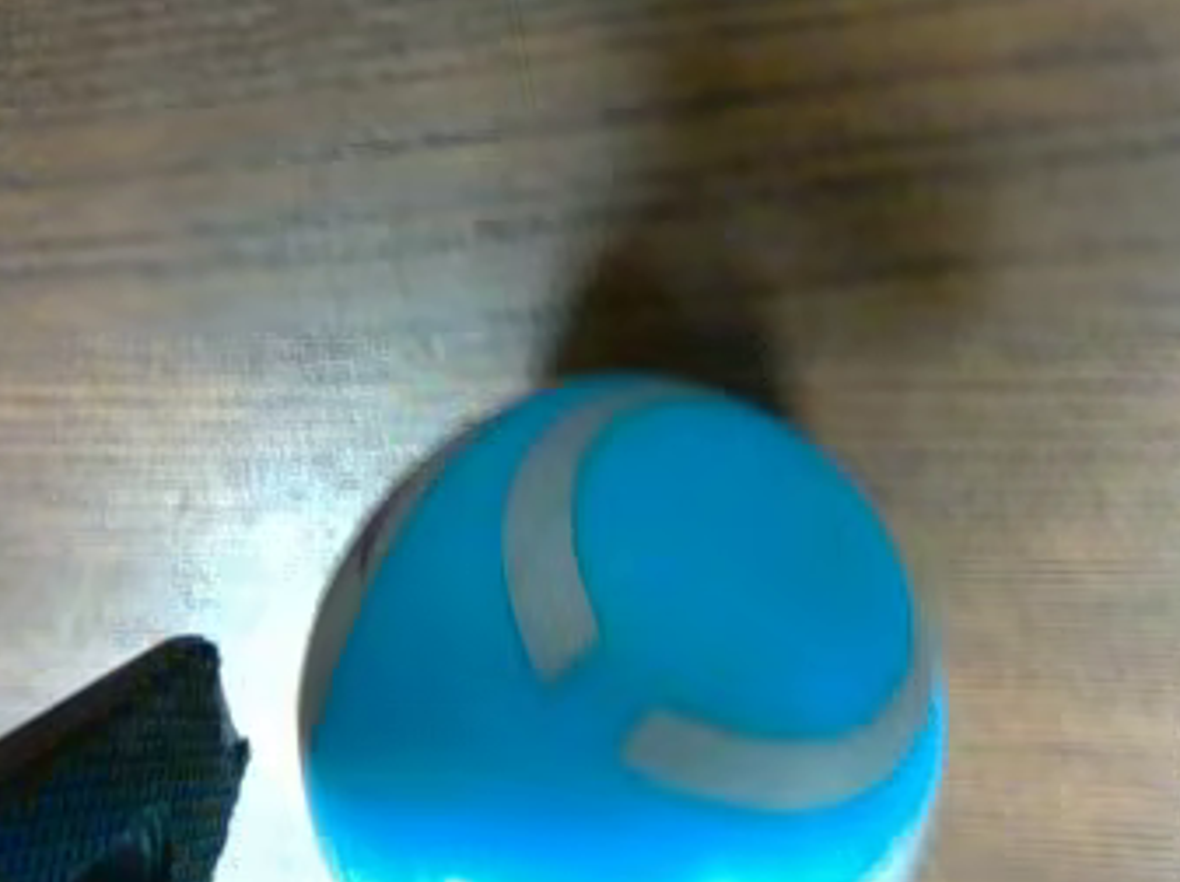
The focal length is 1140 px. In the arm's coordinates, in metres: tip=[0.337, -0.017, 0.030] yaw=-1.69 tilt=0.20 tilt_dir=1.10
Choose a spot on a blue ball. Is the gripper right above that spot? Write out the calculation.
Blue ball: at (628, 687)
Going straight down, the gripper lands at: (717, 695)
Error right in the picture ≈ -0.005 m
Error up in the picture ≈ 0.008 m
Picture right, in the arm's axes = (cos(yaw), sin(yaw)) = (cos(-1.69), sin(-1.69)) = (-0.119, -0.993)
Picture up, in the arm's axes = (-sin(yaw), cos(yaw)) = (0.993, -0.119)
Move = error right × picture right + error up × picture up = -0.005 × (-0.119, -0.993) + 0.008 × (0.993, -0.119) = (0.009, 0.004) m
Goal = tip + move = (0.337, -0.017) + (0.009, 0.004) = (0.346, -0.013) m
Length of the move = √(0.009² + 0.004²) = 0.010 m
Lined up (within 0.02 m)? 0.010 < 0.02, so yes
